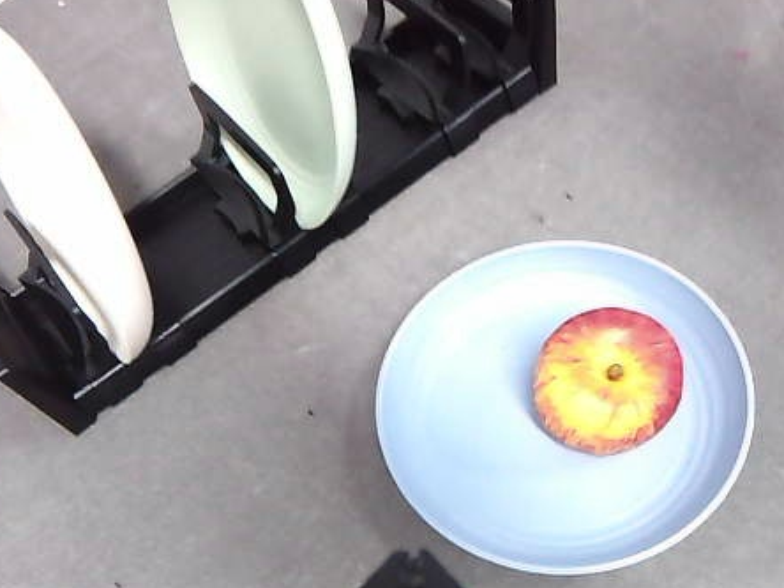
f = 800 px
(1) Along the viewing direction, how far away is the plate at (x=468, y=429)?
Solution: 45.1 cm
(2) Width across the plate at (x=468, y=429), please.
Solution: 19.9 cm
